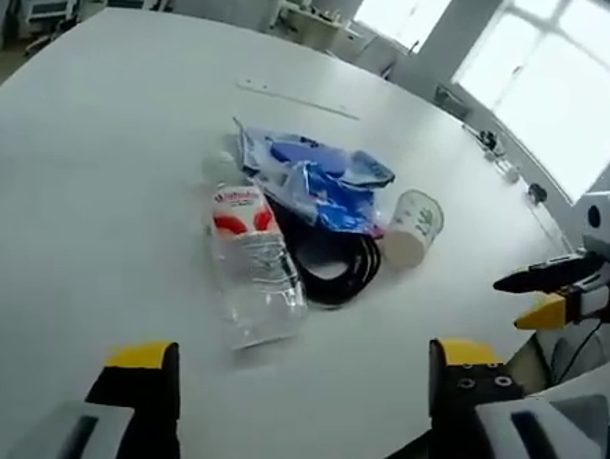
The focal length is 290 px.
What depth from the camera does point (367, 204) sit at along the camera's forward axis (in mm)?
347

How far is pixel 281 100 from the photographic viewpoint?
509 mm

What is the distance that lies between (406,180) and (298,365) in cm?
41.0

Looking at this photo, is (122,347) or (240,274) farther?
(240,274)

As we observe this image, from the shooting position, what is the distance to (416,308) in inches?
11.82

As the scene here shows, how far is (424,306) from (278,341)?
18.6cm

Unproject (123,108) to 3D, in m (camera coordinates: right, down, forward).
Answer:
(-0.245, -0.160, 0.309)

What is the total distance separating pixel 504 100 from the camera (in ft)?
6.590

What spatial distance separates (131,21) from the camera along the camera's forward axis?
1.817 ft

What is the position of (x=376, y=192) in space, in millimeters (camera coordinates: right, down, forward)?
(109, -56, 428)

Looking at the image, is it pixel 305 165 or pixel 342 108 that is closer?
pixel 305 165

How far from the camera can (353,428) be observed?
0.609 ft

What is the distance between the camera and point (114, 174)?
0.790ft

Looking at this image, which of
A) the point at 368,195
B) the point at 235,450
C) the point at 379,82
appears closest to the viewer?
the point at 235,450

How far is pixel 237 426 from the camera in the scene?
157 millimetres

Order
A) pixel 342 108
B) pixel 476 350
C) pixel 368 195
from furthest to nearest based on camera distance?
pixel 342 108, pixel 368 195, pixel 476 350

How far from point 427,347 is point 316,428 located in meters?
0.154

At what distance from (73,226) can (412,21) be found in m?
4.004

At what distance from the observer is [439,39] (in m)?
2.434

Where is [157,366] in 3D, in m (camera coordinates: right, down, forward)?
(-0.050, 0.047, 0.081)

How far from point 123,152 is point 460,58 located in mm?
3183

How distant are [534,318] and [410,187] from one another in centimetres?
35.9

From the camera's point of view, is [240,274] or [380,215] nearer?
[240,274]
